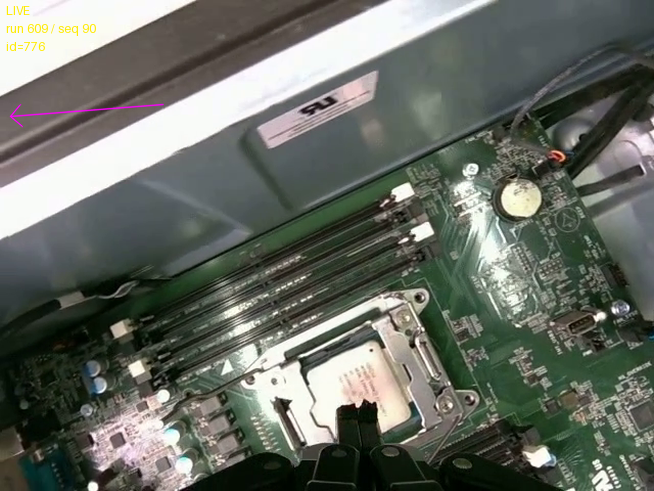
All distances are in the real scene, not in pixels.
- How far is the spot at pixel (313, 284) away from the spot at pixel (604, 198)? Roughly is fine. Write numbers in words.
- Seventeen centimetres.
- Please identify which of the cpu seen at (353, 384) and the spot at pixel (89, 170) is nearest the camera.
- The spot at pixel (89, 170).
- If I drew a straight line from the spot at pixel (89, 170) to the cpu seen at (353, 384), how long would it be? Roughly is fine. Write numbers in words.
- Sixteen centimetres.
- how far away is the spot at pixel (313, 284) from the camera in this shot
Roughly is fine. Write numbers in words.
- Twenty centimetres.
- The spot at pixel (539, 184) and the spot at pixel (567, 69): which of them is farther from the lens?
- The spot at pixel (539, 184).
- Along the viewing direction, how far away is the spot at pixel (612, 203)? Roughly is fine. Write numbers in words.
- Twenty-two centimetres.
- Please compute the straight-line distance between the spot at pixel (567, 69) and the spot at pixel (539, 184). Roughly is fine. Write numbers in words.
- Six centimetres.
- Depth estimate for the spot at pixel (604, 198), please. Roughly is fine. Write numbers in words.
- Twenty-two centimetres.
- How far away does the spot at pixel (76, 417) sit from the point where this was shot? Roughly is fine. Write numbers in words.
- Twenty centimetres.
